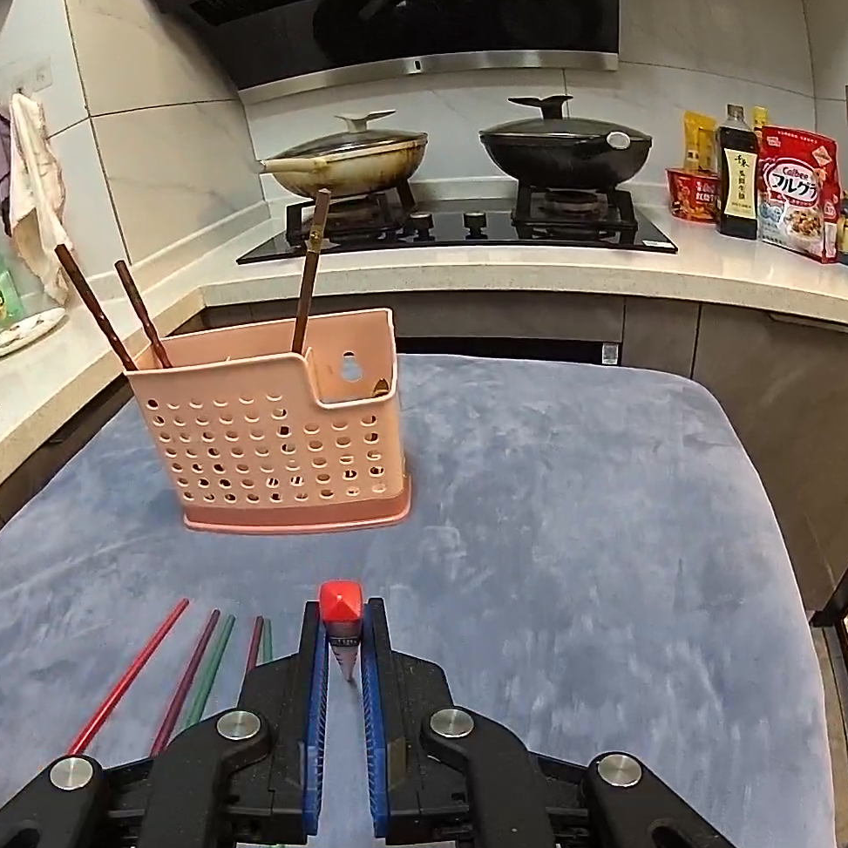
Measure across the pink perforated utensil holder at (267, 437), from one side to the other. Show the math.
Physical size ≈ 15.8 cm
Edges: (257, 323), (280, 532)
Size in pixels = √((280 − 257)² + (532 − 323)²) = 210 px
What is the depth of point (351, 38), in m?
0.866
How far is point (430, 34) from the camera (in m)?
0.827
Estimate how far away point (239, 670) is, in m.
0.318
